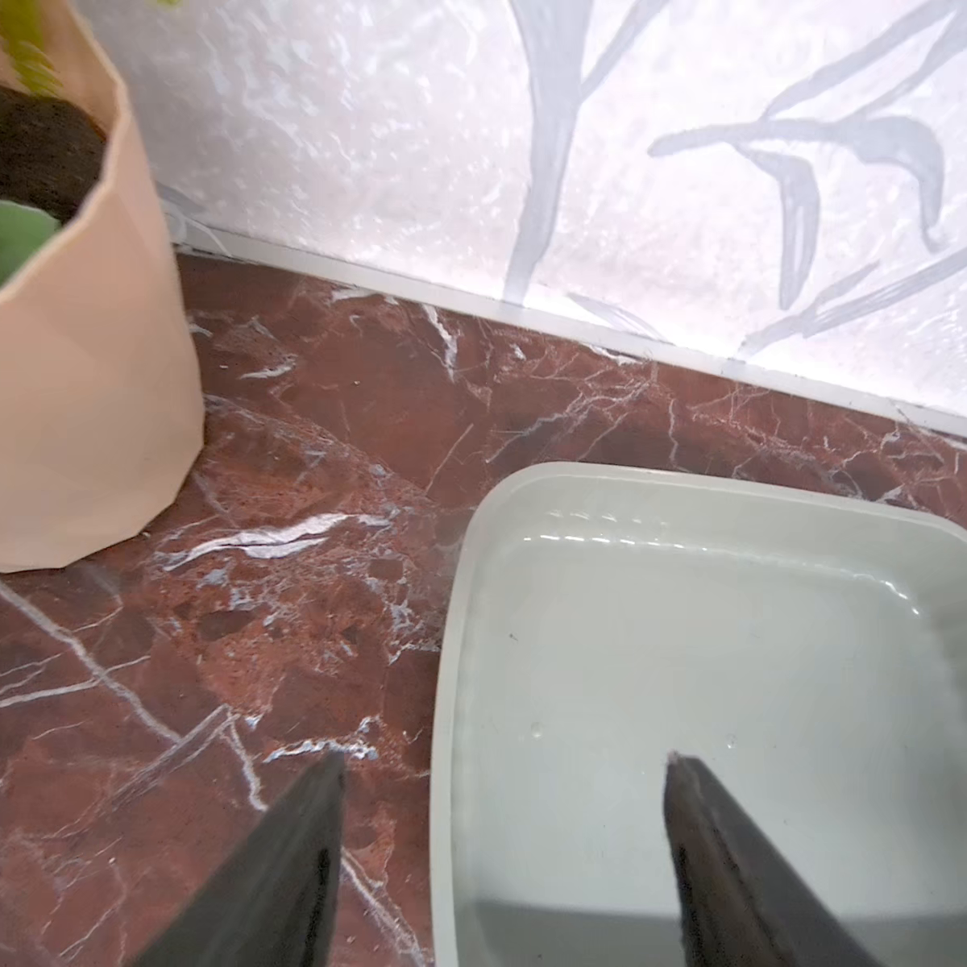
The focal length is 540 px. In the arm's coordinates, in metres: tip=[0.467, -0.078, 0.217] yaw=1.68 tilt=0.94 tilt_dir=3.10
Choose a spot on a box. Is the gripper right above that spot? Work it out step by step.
Box: pixel (736, 670)
Spot straight below the gripper: (428, 772)
Gap right in the image ≈ 0.194 m
Gap up in the image ≈ 0.051 m
Image right, in the arm's axes = (cos(yaw), sin(yaw)) = (cos(1.68), sin(1.68)) = (-0.109, 0.994)
Image up, in the arm's axes = (-sin(yaw), cos(yaw)) = (-0.994, -0.109)
Move = gap right × image right + gap up × image up = 0.194 × (-0.109, 0.994) + 0.051 × (-0.994, -0.109) = (-0.072, 0.187) m
Goal = tip + move = (0.467, -0.078) + (-0.072, 0.187) = (0.395, 0.109) m
Distance to move = √((-0.072)² + 0.187²) = 0.200 m
Lined up (within 0.02 m)? 0.200 ≥ 0.02, so no
